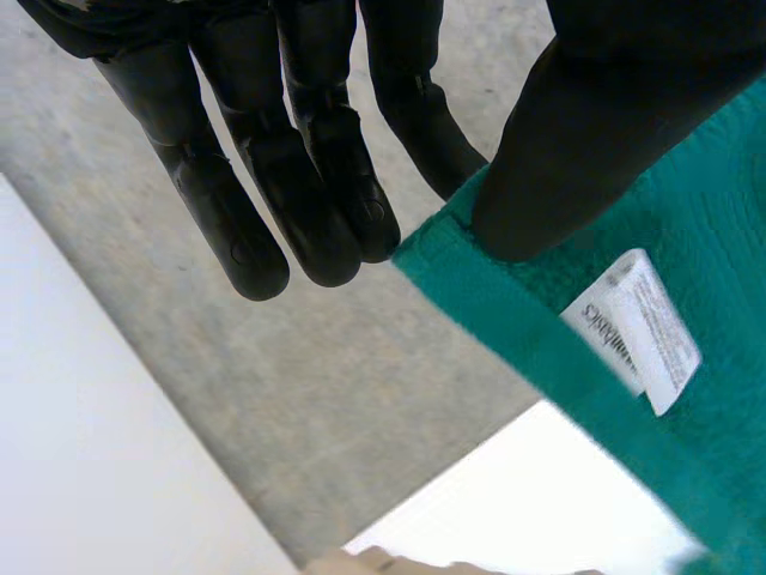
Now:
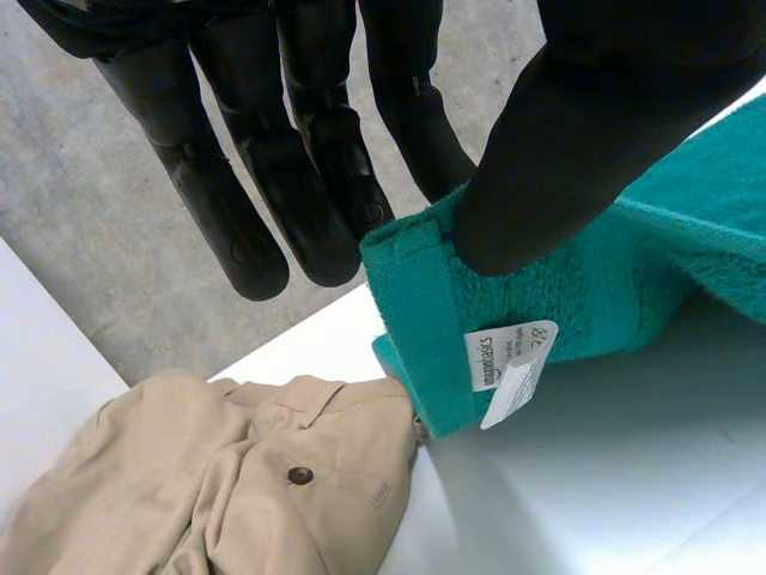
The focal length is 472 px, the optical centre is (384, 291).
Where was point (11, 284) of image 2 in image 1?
[194, 465]
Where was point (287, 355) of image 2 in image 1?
[429, 518]
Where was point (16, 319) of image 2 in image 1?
[200, 500]
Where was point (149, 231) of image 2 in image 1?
[298, 404]
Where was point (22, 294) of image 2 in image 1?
[201, 473]
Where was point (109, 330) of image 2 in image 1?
[265, 495]
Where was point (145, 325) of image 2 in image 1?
[295, 489]
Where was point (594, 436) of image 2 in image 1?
out of view
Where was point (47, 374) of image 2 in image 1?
[225, 552]
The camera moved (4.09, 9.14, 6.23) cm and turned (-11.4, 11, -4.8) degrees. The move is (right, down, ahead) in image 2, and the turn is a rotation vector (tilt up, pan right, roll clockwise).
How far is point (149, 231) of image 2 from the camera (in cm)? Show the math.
Match in image 1: (298, 404)
Lens distortion: small
Corrected for the turn = (298, 404) rotated by (11.4, -11, 4.8) degrees = (198, 300)
Shift in y = 300 − 231 = 69 px
Pixels from centre = 300 − 291 = 9 px
Depth = (focal length × move down − pixels from centre × move ahead) / shift = (472 × 9.14 − 9 × 6.23) / 69 = (4314.08 − 56.07) / 69 = 4258.01 / 69 = 61.7 cm
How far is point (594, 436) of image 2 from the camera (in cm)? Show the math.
Match in image 1: out of view, so can't triangulate
Estimated depth ≈ 23.5 cm
